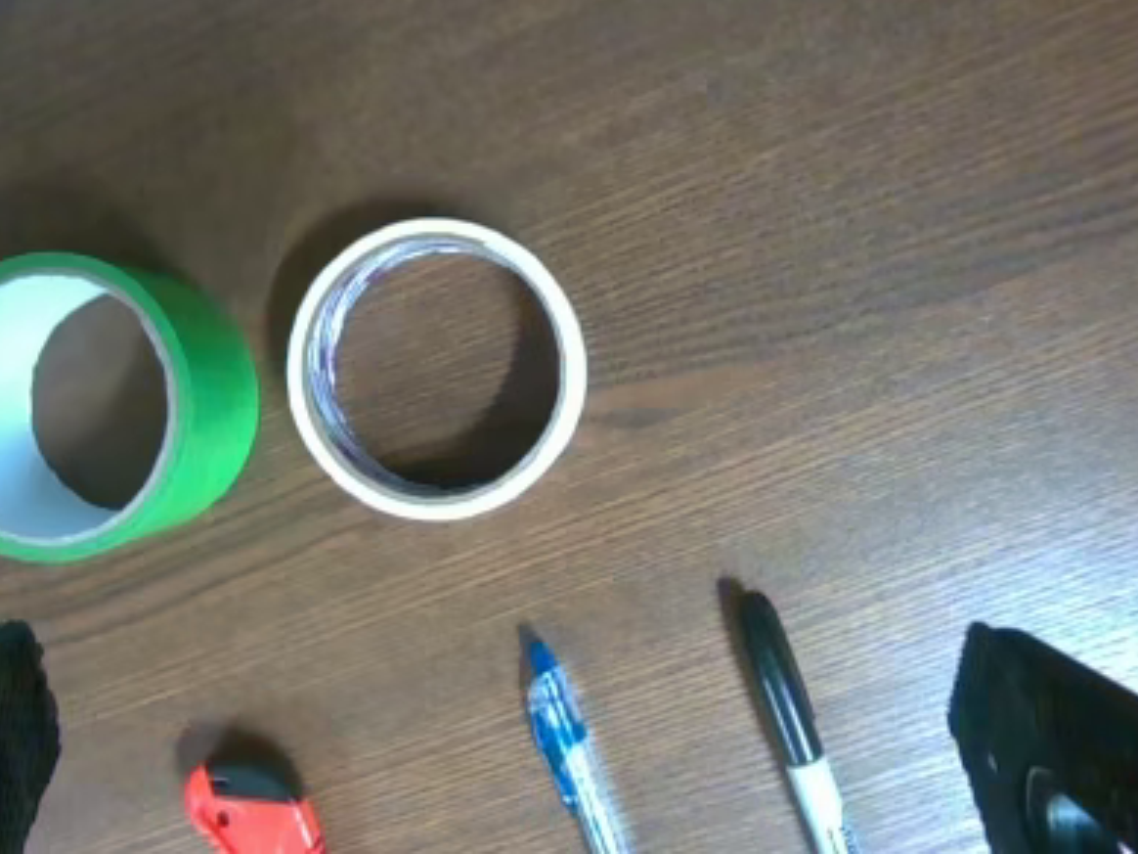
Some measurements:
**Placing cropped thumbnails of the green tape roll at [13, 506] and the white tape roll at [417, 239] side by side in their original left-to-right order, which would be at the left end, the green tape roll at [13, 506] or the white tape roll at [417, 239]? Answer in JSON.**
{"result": "the green tape roll"}

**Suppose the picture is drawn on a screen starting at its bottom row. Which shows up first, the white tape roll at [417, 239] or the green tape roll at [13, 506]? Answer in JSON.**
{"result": "the green tape roll"}

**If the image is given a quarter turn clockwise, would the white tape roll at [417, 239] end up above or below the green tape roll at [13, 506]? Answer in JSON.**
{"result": "below"}

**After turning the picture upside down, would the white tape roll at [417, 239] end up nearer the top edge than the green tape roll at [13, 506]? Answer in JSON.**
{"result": "no"}

